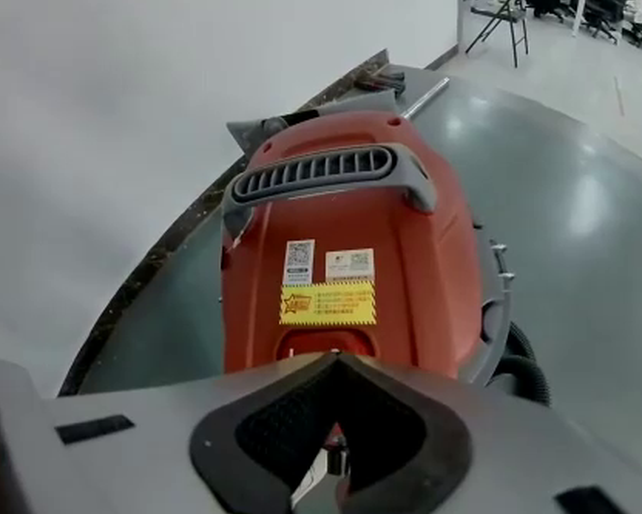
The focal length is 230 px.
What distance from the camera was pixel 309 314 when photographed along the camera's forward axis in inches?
5.27

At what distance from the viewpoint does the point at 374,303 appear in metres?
0.124

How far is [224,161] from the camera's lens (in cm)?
80.0

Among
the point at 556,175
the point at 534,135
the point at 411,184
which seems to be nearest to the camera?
the point at 411,184

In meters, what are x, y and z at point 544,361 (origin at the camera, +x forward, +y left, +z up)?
(0.349, -0.467, -0.237)

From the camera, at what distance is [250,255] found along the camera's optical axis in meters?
0.160

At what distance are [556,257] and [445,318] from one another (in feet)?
1.966

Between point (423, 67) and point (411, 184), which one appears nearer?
point (411, 184)

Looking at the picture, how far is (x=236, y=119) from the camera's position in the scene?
2.406 ft

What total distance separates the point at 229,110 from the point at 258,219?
759 mm

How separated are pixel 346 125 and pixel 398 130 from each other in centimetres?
4.4

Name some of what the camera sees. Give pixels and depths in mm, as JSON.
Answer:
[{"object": "red switch", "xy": [314, 340], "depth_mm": 127}]

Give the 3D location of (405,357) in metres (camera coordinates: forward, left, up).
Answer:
(0.110, -0.042, -0.052)

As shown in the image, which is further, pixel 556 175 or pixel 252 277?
pixel 556 175

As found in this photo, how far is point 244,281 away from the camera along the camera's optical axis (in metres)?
0.155

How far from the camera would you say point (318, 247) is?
0.146 m

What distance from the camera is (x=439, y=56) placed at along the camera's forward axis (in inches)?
48.36

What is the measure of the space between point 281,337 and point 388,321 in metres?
0.062
